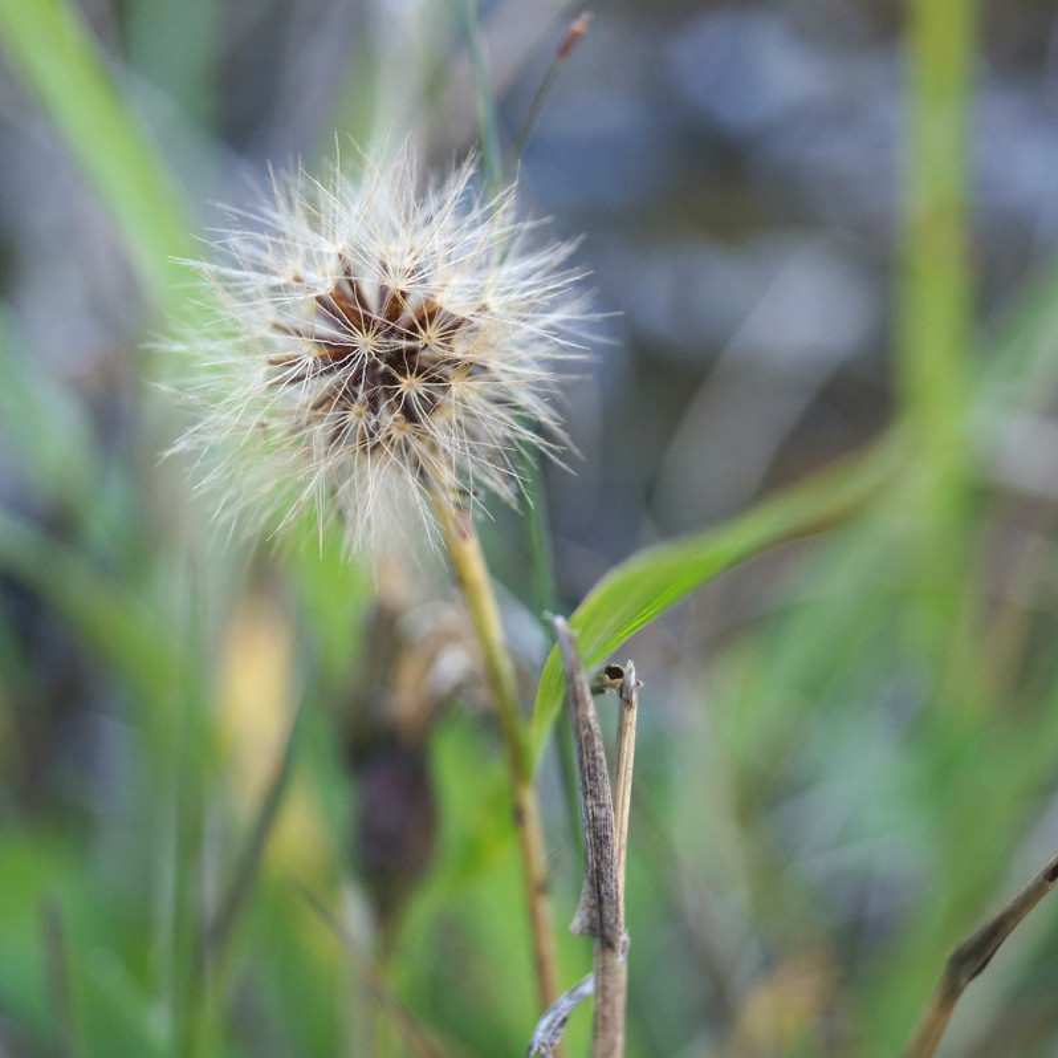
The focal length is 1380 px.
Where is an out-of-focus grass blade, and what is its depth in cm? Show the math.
Position in the image: (713, 557)
Edge pixels: (538, 682), (908, 439)
Size in pixels = sqrt((908 - 538)**2 + (682 - 439)**2) = 443 px
Physical size ~ 3.6 cm
Depth = focal length * physical size / size in pixels = 1380 * 3.6 / 443 = 11.2 cm
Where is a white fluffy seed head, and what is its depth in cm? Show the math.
Position in the image: (379, 352)
Edge pixels: (204, 483), (536, 234)
Size in pixels = sqrt((536 - 204)**2 + (483 - 234)**2) = 415 px
Physical size ~ 3.6 cm
Depth = focal length * physical size / size in pixels = 1380 * 3.6 / 415 = 12.0 cm
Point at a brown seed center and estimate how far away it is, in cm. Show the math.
Position in the image: (373, 359)
Edge pixels: (268, 359), (460, 359)
Size in pixels = 460 - 268 = 192 px
Physical size ~ 1.6 cm
Depth = focal length * physical size / size in pixels = 1380 * 1.6 / 192 = 11.5 cm
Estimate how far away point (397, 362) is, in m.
0.117
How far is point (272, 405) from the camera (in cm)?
11.6
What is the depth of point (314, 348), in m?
0.116
